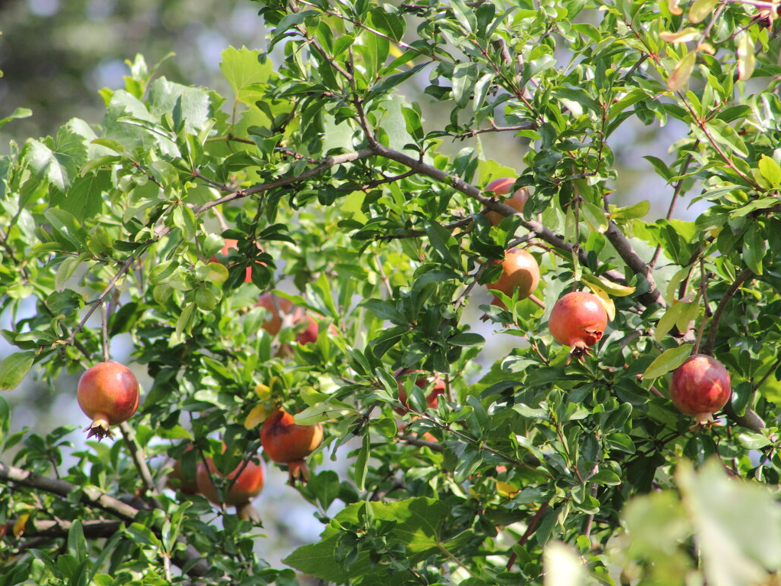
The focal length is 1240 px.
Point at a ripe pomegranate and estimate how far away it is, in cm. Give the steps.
Location: (107, 396)
Endpoints: (98, 438), (115, 362)
Size in pixels = sqrt((115 - 98)^2 + (438 - 362)^2) = 78 px
True size ≈ 9.3 cm
Depth = focal length * true size / size in pixels = 1240 * 9.3 / 78 = 147.8 cm
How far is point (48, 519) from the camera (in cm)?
183.1
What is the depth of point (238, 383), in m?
1.708
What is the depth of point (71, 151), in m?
1.488
